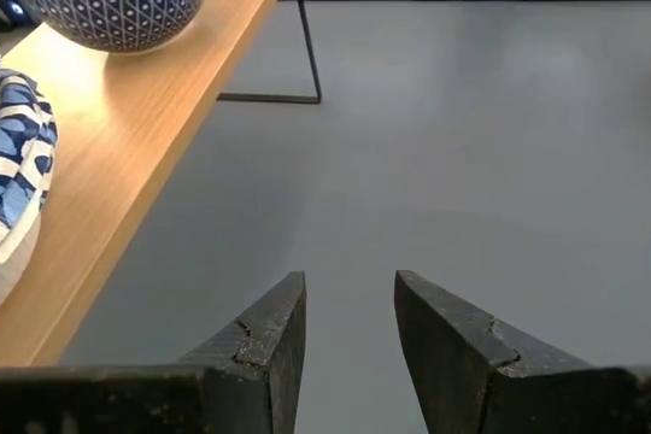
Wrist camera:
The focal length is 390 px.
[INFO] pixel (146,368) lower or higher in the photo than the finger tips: Lower.
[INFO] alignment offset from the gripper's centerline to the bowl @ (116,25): Left by 13.1 cm, up by 8.6 cm.
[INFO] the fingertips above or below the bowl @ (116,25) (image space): Below.
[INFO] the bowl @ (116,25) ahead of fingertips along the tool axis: 16.3 cm.
